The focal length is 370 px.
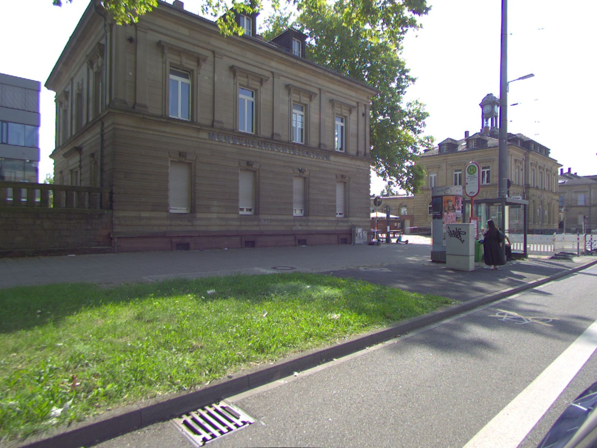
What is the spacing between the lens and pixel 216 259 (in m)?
12.4

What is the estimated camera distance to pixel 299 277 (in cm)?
864

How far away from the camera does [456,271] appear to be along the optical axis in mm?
11324

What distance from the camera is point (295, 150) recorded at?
19.8 meters

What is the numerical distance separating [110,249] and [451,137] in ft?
151

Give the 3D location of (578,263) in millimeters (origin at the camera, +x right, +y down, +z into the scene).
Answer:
(10871, 1481, 14809)

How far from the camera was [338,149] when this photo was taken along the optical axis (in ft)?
72.8

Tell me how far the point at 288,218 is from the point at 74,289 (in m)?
13.3

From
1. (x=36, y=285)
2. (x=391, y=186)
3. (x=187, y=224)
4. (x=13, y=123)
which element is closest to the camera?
(x=36, y=285)

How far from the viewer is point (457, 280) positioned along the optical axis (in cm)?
952

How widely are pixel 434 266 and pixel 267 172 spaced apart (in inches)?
368

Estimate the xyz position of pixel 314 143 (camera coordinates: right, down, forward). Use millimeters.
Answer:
(886, -4354, 20958)

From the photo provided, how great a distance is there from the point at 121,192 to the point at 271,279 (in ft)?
28.0

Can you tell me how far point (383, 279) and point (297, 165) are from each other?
11.5 meters

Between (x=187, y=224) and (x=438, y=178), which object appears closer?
(x=187, y=224)

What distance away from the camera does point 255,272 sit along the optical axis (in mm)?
10040

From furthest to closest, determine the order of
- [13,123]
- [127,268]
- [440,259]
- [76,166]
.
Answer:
[13,123] → [76,166] → [440,259] → [127,268]

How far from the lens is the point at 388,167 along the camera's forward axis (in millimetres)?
33597

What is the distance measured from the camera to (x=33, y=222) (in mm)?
11921

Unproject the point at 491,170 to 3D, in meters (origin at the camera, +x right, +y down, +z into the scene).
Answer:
(22.83, -6.06, 44.68)

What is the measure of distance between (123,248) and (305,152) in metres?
10.6

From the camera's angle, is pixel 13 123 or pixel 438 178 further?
pixel 438 178
